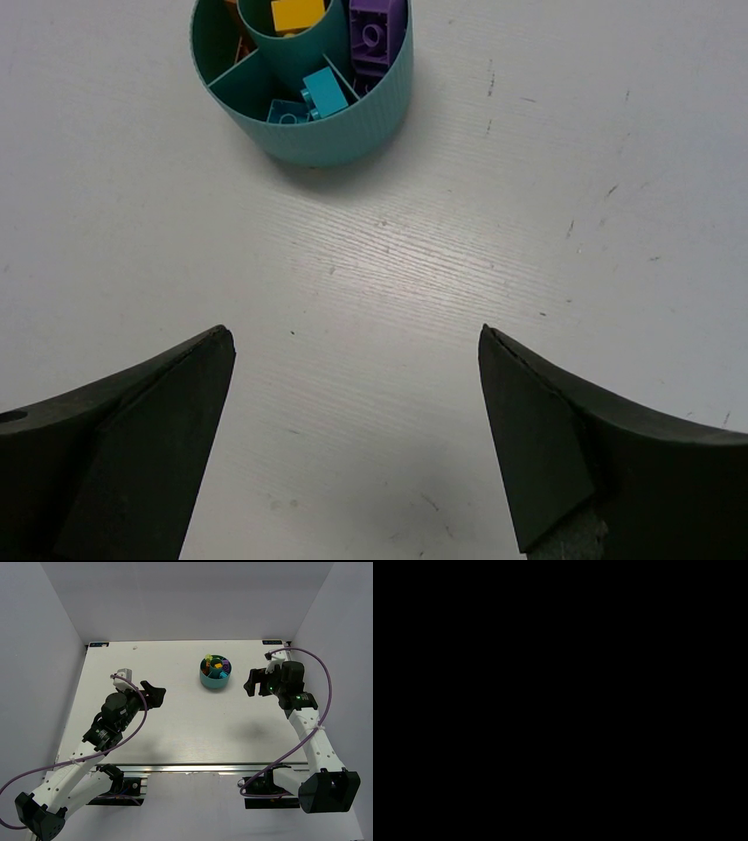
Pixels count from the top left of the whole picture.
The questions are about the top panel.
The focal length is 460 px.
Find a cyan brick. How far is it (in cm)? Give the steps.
Pixel: (324, 92)
Edge pixels: (310, 98), (339, 85)
Size in the image = √((339 − 310)² + (98 − 85)²) = 32 px
Real size ≈ 2.0 cm
Distance = focal length × real size ÷ size in the image = 460 × 2.0 ÷ 32 = 28.8 cm
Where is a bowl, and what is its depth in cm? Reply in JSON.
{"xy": [340, 139], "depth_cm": 30.9}
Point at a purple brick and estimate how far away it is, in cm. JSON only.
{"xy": [377, 26], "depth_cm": 29.4}
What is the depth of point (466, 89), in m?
0.38
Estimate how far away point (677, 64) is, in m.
0.36
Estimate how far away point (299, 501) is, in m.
0.35
